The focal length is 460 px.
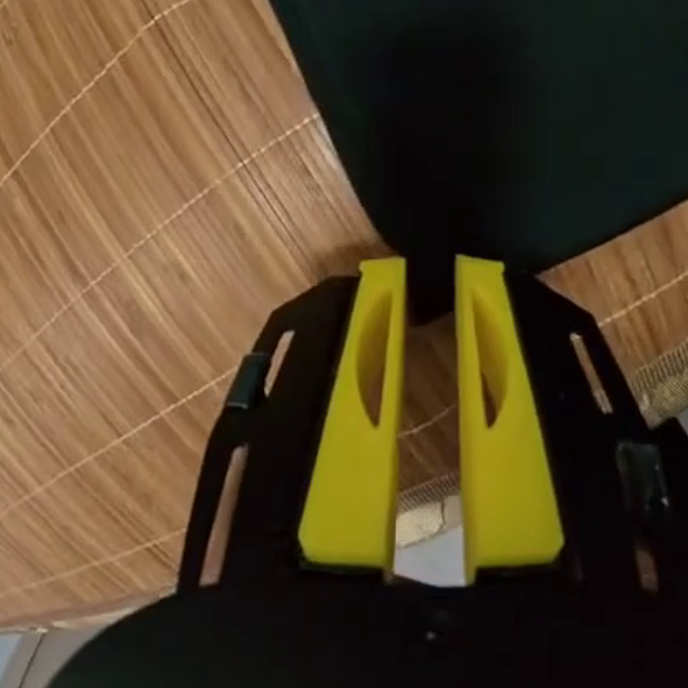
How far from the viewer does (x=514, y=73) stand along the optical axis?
0.16m

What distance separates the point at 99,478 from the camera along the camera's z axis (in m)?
0.30

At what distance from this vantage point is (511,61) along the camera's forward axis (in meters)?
0.16

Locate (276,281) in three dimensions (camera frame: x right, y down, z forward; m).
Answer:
(-0.033, -0.029, 0.219)

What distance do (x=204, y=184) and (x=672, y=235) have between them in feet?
0.75

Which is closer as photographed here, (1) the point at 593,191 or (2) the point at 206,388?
(1) the point at 593,191

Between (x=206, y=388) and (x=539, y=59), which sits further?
(x=206, y=388)

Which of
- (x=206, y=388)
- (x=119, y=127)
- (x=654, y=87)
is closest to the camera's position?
(x=654, y=87)

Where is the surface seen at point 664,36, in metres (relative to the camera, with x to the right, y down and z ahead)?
(0.141, -0.137, 0.142)

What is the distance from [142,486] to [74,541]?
0.12 metres

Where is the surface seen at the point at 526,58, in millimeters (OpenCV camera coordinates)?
(74, -120, 159)

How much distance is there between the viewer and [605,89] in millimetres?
159

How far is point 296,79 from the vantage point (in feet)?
0.58

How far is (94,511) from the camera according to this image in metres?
0.31

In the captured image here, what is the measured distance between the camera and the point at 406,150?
0.600 ft

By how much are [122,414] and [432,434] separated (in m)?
0.18

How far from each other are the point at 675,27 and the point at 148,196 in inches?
10.44

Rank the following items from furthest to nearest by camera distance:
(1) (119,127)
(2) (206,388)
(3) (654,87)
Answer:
(2) (206,388), (1) (119,127), (3) (654,87)

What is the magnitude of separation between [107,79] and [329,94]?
11.1cm

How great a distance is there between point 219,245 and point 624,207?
0.638 feet

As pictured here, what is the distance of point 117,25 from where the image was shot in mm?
172

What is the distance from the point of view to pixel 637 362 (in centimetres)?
21.6

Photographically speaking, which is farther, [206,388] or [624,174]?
[206,388]
